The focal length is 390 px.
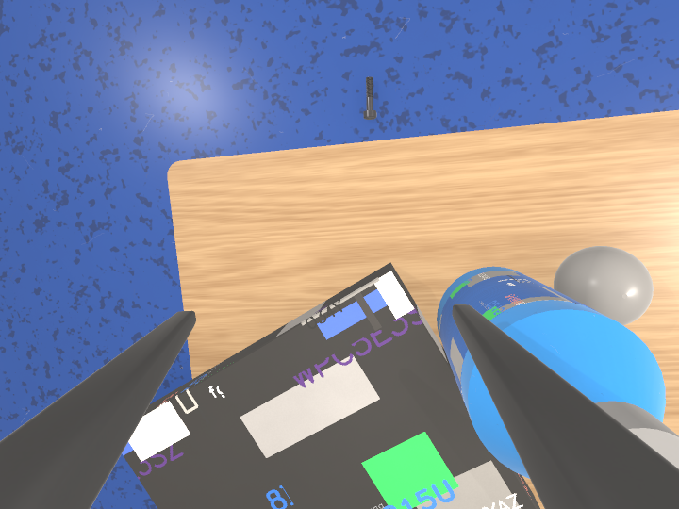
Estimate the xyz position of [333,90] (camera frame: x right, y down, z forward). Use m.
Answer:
(-0.004, -0.097, 0.229)

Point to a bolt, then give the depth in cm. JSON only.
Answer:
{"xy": [369, 101], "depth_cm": 22.1}

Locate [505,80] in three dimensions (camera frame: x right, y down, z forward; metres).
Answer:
(0.093, -0.097, 0.216)

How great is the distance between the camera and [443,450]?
21.4cm

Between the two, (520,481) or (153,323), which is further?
(153,323)

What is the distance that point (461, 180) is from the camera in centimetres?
22.5

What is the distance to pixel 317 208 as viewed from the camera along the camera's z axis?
23.8cm

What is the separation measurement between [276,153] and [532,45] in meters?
0.155

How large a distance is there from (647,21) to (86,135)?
33.4 cm

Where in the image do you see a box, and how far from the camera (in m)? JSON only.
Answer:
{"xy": [326, 419], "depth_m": 0.221}

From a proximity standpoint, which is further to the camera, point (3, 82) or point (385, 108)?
point (3, 82)

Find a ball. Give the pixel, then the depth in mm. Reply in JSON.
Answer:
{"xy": [606, 282], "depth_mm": 183}

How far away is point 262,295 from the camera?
0.819 feet

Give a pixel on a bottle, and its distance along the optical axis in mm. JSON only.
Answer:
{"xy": [562, 347], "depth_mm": 122}

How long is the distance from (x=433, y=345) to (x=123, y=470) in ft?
0.801

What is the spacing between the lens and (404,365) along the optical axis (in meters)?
0.211

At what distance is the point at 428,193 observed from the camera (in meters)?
0.228

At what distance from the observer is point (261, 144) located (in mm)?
238

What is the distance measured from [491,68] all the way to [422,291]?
0.133m

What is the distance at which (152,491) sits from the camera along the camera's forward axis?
0.794 ft
